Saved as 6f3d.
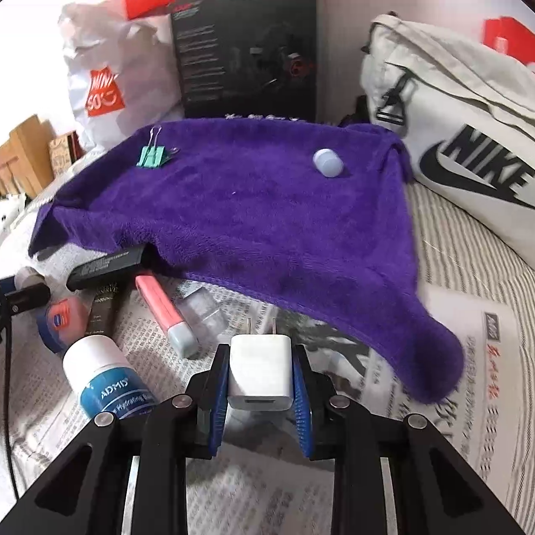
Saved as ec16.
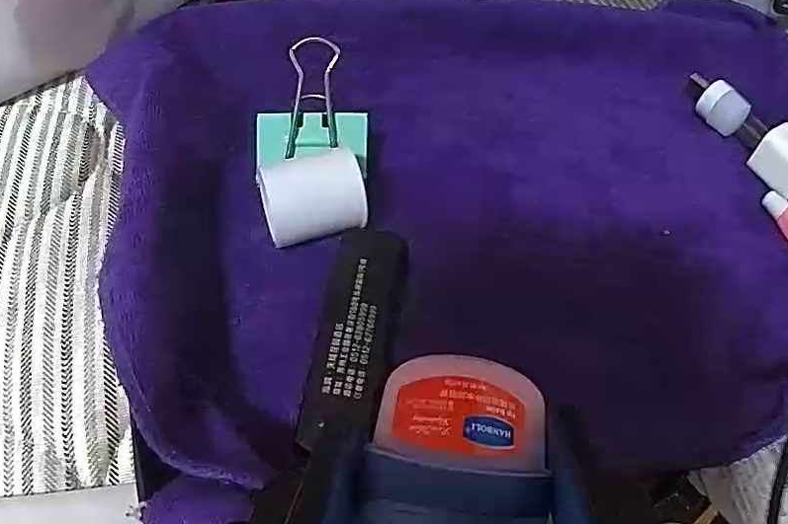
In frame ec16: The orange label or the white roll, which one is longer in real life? The white roll.
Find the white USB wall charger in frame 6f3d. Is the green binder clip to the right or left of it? Left.
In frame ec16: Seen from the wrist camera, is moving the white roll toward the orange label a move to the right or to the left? Right.
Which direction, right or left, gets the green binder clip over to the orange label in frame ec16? Right.
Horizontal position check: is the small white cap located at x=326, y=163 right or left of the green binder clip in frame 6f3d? Right.
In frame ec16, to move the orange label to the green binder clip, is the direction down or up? Up.
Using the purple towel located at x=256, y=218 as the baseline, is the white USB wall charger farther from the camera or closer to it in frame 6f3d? Closer.
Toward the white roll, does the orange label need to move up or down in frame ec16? Up.
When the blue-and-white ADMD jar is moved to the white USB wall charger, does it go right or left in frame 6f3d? Right.
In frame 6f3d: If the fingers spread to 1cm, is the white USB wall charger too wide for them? Yes.
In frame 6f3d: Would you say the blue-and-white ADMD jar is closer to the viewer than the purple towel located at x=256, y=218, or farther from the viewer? Closer.
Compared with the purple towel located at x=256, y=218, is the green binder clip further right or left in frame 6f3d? Left.
